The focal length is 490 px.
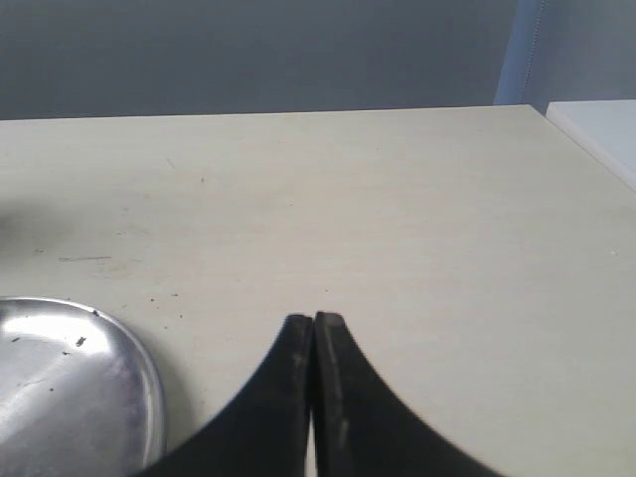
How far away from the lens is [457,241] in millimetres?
444

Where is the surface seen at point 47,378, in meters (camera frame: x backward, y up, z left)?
(-0.319, -0.101, 0.174)

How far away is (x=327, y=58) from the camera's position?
0.820 m

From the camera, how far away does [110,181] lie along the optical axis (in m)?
0.526

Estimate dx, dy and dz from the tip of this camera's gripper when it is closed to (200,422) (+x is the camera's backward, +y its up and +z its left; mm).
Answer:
(-177, -89, 70)

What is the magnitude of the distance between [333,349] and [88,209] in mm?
448

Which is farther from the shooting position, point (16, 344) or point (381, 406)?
point (16, 344)

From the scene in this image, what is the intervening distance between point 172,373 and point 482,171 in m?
0.391

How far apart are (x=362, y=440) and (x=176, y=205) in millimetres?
449

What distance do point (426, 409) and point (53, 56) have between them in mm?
813

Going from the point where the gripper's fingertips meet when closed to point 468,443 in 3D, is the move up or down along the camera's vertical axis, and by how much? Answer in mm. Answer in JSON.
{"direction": "down", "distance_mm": 98}

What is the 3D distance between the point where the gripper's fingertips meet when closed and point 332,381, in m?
0.035

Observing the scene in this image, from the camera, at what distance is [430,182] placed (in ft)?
1.733

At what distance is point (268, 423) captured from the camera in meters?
0.072

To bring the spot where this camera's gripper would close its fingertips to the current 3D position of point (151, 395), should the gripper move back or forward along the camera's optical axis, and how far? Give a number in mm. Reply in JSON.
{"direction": "forward", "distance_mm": 182}

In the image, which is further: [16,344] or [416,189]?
[416,189]

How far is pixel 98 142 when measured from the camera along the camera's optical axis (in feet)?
1.971

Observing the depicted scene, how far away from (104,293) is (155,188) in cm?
15.8

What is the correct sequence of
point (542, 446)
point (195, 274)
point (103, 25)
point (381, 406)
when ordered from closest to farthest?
1. point (381, 406)
2. point (542, 446)
3. point (195, 274)
4. point (103, 25)

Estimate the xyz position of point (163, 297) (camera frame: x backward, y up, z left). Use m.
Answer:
(-0.383, -0.059, 0.120)

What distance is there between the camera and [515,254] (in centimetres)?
43.0

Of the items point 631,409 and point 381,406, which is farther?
point 631,409

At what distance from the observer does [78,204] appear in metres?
0.490

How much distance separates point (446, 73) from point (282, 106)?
0.945 ft

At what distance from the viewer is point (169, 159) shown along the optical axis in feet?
1.856

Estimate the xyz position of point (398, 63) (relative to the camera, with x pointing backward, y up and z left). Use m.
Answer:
(-0.827, 0.266, -0.138)

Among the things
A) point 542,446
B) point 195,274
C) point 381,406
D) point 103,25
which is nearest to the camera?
point 381,406
